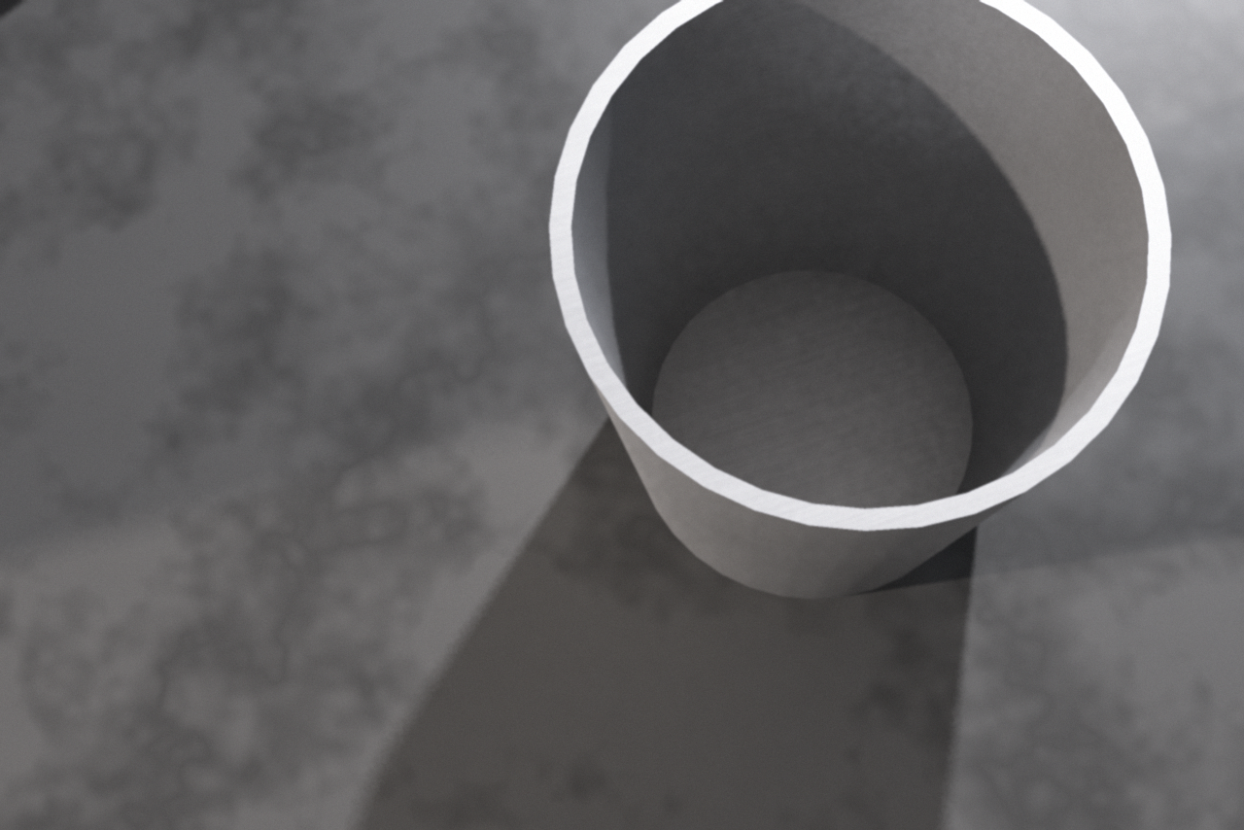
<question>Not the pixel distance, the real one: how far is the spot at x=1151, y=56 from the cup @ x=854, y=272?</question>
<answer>approximately 71 mm</answer>
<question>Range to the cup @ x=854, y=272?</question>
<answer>approximately 450 mm</answer>
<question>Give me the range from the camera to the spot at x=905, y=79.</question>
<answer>approximately 397 mm</answer>
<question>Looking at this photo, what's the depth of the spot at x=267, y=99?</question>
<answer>approximately 466 mm</answer>
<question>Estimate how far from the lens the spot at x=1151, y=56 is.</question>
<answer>approximately 470 mm</answer>
